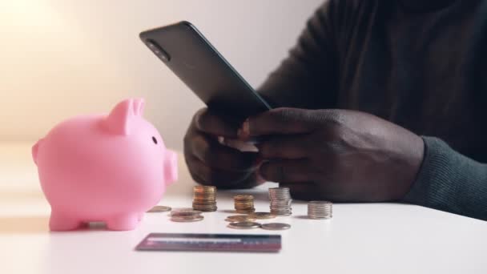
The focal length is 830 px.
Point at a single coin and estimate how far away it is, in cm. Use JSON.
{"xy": [243, 225], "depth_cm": 55.5}
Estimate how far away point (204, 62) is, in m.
0.670
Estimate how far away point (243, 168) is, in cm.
77.8
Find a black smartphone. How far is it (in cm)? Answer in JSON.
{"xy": [203, 70], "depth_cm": 68.6}
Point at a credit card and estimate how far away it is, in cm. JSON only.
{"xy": [211, 243], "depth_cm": 50.0}
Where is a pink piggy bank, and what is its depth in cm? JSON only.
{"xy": [104, 168], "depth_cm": 52.1}
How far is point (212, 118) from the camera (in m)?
0.786
